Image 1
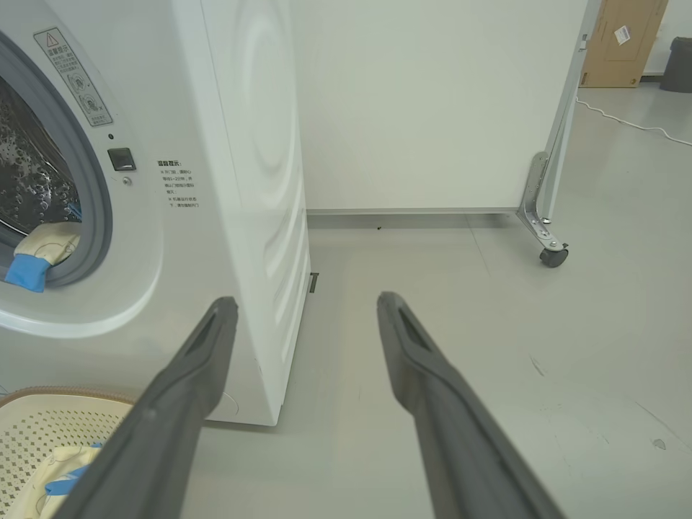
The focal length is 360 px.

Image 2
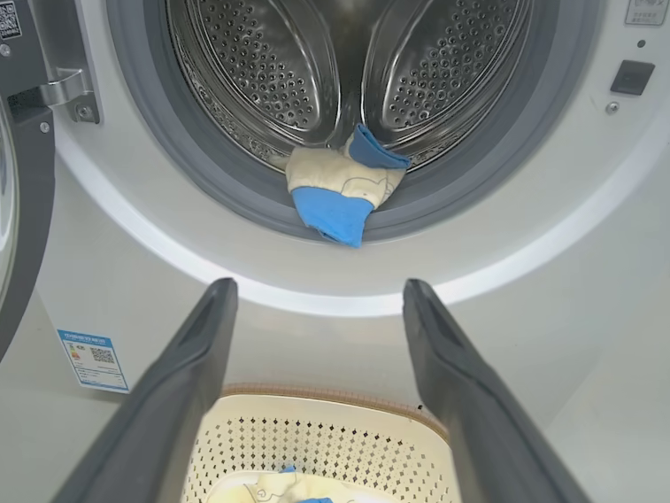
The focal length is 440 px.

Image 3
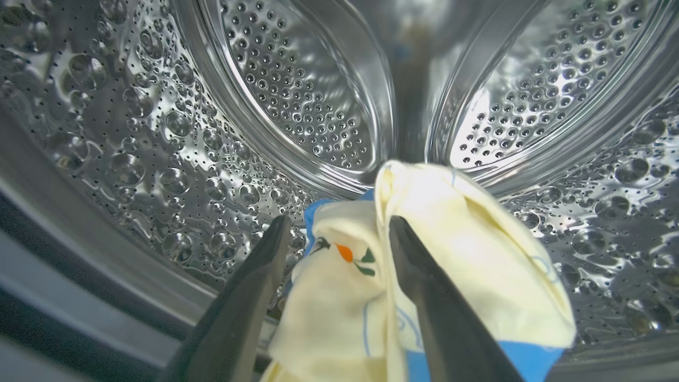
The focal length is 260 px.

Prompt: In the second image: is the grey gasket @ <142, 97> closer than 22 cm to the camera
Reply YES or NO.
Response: NO

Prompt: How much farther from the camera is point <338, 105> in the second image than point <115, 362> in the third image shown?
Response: 29.3 cm

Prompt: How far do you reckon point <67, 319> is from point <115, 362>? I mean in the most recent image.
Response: Roughly 2.7 cm

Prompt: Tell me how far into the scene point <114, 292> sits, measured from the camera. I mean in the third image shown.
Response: Roughly 12.6 cm

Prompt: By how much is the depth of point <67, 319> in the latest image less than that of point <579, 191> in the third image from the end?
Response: 116.7 cm

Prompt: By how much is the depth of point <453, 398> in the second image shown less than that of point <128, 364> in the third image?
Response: 3.2 cm

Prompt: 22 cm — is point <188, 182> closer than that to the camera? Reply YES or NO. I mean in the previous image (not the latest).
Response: NO

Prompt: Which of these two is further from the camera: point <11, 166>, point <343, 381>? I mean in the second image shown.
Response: Point <343, 381>

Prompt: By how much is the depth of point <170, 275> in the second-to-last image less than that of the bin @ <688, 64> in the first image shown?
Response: 166.6 cm

